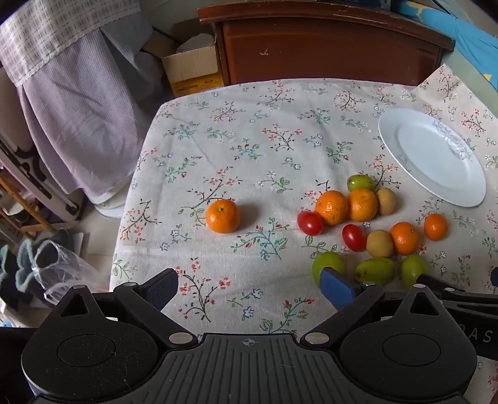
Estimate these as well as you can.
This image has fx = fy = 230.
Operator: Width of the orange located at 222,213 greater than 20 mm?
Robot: yes
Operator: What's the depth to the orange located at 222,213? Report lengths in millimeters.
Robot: 213 mm
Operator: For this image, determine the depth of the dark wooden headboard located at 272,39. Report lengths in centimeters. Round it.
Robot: 30 cm
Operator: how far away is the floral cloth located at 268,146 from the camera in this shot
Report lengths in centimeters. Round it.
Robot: 29 cm
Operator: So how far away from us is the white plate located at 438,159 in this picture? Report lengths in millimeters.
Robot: 257 mm
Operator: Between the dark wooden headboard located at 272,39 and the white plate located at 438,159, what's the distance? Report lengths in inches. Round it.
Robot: 13 in
